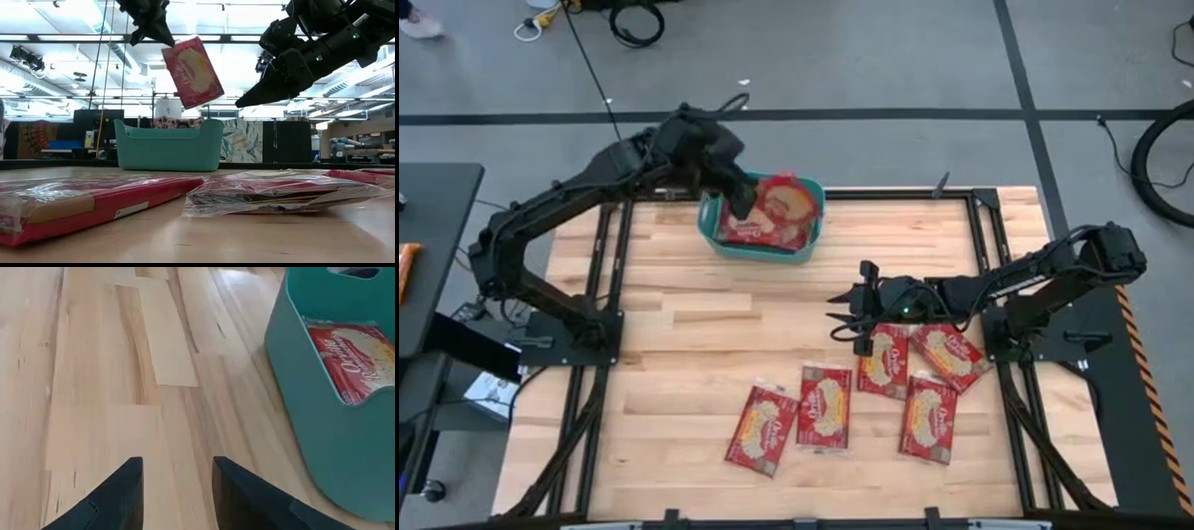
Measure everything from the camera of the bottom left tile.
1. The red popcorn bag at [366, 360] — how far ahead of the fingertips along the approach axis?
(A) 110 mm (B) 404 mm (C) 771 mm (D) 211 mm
D
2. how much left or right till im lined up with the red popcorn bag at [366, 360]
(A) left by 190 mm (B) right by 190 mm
B
